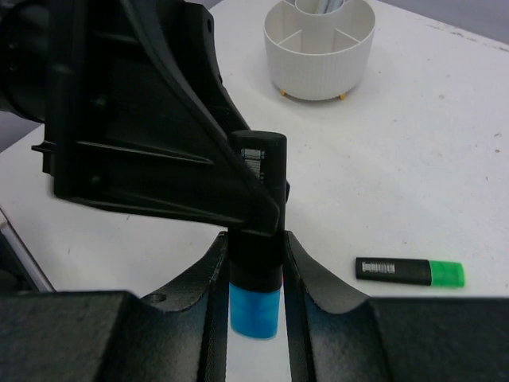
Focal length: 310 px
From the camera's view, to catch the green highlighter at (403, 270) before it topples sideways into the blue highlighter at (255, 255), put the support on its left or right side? left
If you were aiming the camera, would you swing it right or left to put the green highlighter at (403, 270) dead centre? right
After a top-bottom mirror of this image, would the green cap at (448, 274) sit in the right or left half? right
